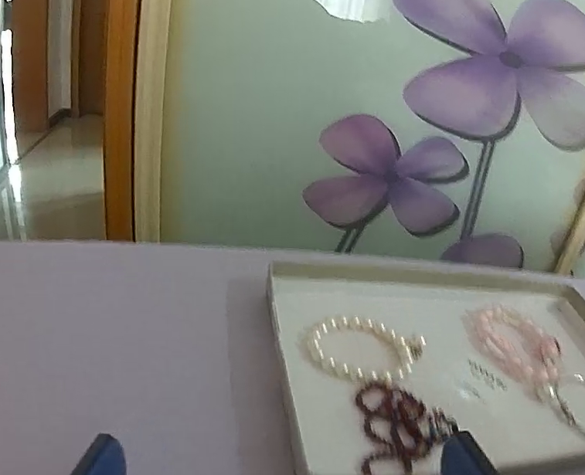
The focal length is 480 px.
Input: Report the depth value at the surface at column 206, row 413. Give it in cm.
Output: That's 25.1cm.
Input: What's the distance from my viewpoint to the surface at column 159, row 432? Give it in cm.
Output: Roughly 23.3cm from the viewpoint.
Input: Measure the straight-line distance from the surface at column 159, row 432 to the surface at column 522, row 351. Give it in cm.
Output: Approximately 28.3cm.
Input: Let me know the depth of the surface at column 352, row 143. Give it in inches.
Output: Roughly 28.8in.
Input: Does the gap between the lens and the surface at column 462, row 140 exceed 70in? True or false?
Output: false
